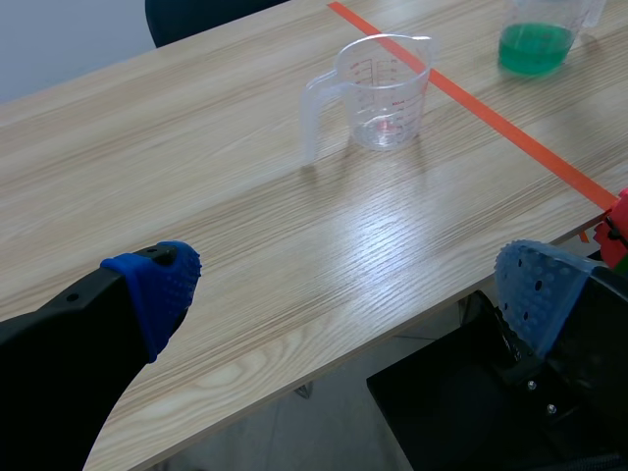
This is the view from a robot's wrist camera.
Between the empty cup @ 380,91 and pixel 196,83, the greater distance from the camera belongs to pixel 196,83.
Judging by eye, the green cup @ 536,38 is 42 centimeters from the camera.
Pixel 269,65 lies at a distance from the empty cup @ 380,91 of about 27 centimeters.
The camera sees pixel 206,153 at a depth of 44 centimeters.
From the camera's viewpoint, the farther of pixel 264,165 and pixel 123,65 is pixel 123,65.
In terms of distance to the camera, between pixel 269,65 and pixel 129,27 the larger belongs to pixel 129,27.
The camera is separated from pixel 148,165 by 45 centimeters.
